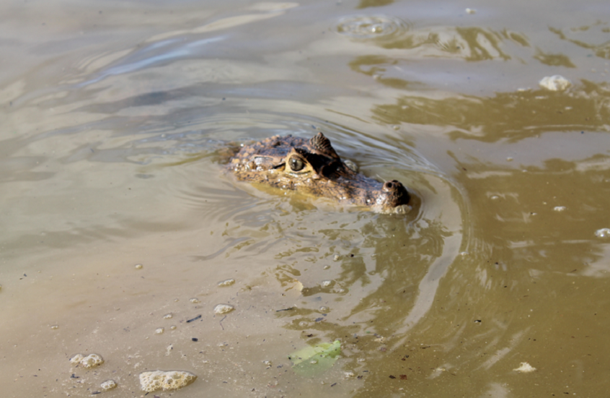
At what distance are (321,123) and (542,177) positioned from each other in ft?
8.67

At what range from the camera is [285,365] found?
10.6 ft

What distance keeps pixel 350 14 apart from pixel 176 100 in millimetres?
3334

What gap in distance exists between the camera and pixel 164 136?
6.10m

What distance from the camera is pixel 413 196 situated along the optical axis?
15.9 ft

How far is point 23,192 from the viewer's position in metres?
5.21

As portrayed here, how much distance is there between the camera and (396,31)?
7.54 metres

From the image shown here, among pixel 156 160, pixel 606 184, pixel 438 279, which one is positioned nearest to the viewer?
pixel 438 279

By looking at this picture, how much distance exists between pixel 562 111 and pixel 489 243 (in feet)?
8.40

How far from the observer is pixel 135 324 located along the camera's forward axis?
3648 mm

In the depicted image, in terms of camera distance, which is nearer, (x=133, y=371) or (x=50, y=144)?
(x=133, y=371)

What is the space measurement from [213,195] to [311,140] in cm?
122

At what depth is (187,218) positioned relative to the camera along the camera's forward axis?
487cm

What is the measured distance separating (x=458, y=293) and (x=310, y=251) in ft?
4.29

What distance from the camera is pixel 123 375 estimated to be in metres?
3.24

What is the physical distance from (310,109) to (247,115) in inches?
32.9

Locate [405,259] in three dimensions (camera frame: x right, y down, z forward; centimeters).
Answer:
(85, 51, 412)

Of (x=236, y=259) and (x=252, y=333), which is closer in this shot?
(x=252, y=333)

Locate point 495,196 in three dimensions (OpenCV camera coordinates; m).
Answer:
(1.84, -0.02, 4.69)

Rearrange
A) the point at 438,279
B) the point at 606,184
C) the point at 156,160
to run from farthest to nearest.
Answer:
the point at 156,160 → the point at 606,184 → the point at 438,279

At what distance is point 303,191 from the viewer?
507cm

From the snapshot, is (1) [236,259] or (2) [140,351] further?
(1) [236,259]

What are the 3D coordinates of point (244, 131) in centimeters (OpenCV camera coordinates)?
(-77, -87, 623)
